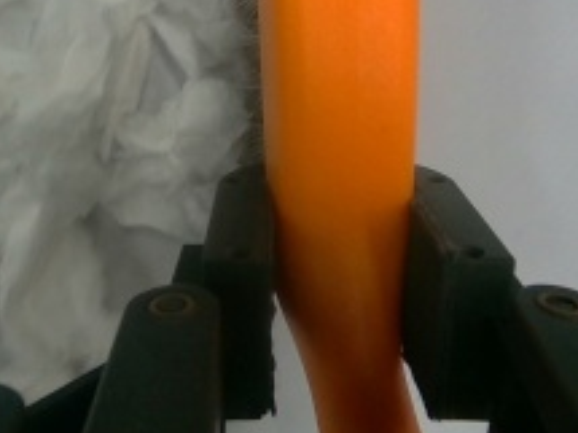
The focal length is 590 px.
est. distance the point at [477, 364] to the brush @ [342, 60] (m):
0.046
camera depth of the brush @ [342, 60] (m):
0.083
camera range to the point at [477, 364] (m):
0.079
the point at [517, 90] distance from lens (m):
0.163
